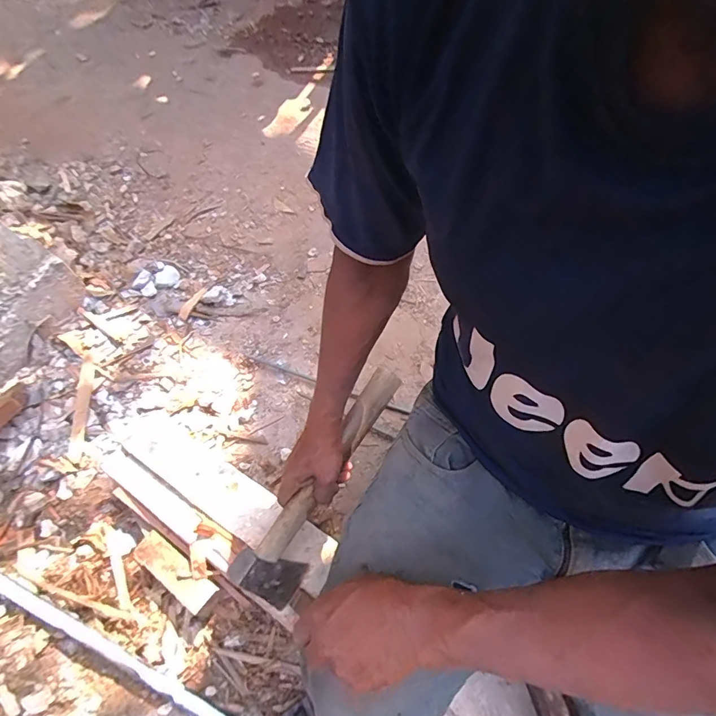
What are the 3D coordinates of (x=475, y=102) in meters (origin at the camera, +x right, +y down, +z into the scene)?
(0.054, -0.118, 0.198)

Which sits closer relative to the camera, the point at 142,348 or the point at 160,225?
the point at 142,348

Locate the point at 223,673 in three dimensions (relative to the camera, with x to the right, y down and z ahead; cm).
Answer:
(-18.6, 43.7, 59.6)

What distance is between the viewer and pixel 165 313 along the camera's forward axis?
2.988 feet

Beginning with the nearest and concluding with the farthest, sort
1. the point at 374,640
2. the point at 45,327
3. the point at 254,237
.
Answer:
1. the point at 374,640
2. the point at 45,327
3. the point at 254,237

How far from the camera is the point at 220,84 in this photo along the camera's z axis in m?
1.262

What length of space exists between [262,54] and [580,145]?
1.514m

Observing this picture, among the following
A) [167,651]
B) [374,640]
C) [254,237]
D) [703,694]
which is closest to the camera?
[703,694]

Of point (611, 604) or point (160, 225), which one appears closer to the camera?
point (611, 604)

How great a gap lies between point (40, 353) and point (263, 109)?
0.860m

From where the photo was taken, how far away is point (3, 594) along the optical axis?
2.077ft

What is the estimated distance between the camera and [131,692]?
0.591 m

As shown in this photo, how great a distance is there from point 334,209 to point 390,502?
30.0cm

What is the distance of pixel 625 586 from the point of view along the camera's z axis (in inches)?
11.05

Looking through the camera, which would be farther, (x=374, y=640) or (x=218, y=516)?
(x=218, y=516)

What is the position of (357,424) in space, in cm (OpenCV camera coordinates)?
(0.0, 9.1, 58.3)

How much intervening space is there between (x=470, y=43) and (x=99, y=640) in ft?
2.635

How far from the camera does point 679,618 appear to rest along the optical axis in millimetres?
248

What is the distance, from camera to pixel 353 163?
343 mm

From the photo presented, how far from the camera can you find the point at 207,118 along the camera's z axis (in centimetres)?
119.4

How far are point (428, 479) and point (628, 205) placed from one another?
332 millimetres

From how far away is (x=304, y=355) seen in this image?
851mm

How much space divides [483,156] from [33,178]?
127.3cm
